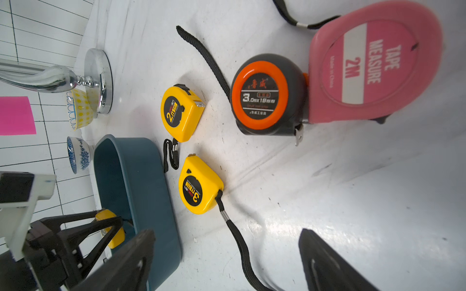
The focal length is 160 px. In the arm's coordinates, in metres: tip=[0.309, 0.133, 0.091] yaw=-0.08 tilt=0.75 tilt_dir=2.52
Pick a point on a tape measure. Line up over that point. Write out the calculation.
Tape measure: at (376, 49)
Spot straight below the gripper: (278, 195)
Offset right in the image ≈ 0.059 m
Offset up in the image ≈ 0.100 m
Image right, in the arm's axes = (cos(yaw), sin(yaw)) = (cos(-0.08), sin(-0.08)) = (0.997, -0.080)
Image up, in the arm's axes = (-sin(yaw), cos(yaw)) = (0.080, 0.997)
Move = offset right × image right + offset up × image up = 0.059 × (0.997, -0.080) + 0.100 × (0.080, 0.997) = (0.067, 0.095) m
Target = tip + move = (0.309, 0.133) + (0.067, 0.095) = (0.376, 0.228) m
Distance to move = √(0.067² + 0.095²) = 0.116 m
Lined up already (within 0.02 m)? 0.116 ≥ 0.02, so no
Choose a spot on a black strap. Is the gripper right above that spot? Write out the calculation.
Black strap: at (172, 146)
Spot straight below the gripper: (278, 195)
Offset right in the image ≈ -0.156 m
Offset up in the image ≈ 0.035 m
Image right, in the arm's axes = (cos(yaw), sin(yaw)) = (cos(-0.08), sin(-0.08)) = (0.997, -0.080)
Image up, in the arm's axes = (-sin(yaw), cos(yaw)) = (0.080, 0.997)
Move = offset right × image right + offset up × image up = -0.156 × (0.997, -0.080) + 0.035 × (0.080, 0.997) = (-0.153, 0.047) m
Target = tip + move = (0.309, 0.133) + (-0.153, 0.047) = (0.156, 0.180) m
Distance to move = √((-0.153)² + 0.047²) = 0.160 m
Lined up (within 0.02 m)? 0.160 ≥ 0.02, so no
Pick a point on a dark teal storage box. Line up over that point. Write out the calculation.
Dark teal storage box: at (130, 177)
Spot straight below the gripper: (278, 195)
Offset right in the image ≈ -0.188 m
Offset up in the image ≈ -0.005 m (measured in the arm's xy plane; from this camera angle, the point appears above the landing spot)
Image right, in the arm's axes = (cos(yaw), sin(yaw)) = (cos(-0.08), sin(-0.08)) = (0.997, -0.080)
Image up, in the arm's axes = (-sin(yaw), cos(yaw)) = (0.080, 0.997)
Move = offset right × image right + offset up × image up = -0.188 × (0.997, -0.080) + (-0.005) × (0.080, 0.997) = (-0.188, 0.010) m
Target = tip + move = (0.309, 0.133) + (-0.188, 0.010) = (0.121, 0.143) m
Distance to move = √((-0.188)² + 0.010²) = 0.188 m
Lined up already (within 0.02 m)? 0.188 ≥ 0.02, so no
